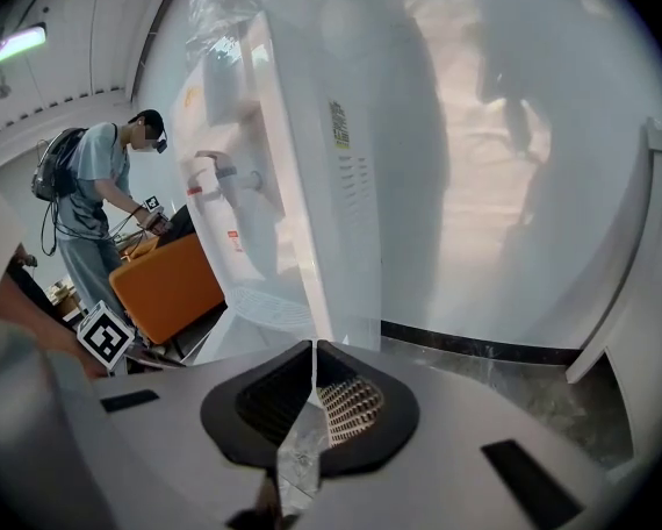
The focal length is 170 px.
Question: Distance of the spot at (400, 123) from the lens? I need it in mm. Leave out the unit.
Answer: 329

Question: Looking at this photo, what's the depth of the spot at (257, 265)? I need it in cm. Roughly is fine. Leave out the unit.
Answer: 30

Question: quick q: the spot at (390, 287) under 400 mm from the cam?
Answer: no

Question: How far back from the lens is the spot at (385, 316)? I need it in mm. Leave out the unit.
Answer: 609

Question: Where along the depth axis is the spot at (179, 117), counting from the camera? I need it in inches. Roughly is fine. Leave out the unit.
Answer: 7

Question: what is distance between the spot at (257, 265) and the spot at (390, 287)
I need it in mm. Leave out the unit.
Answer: 414

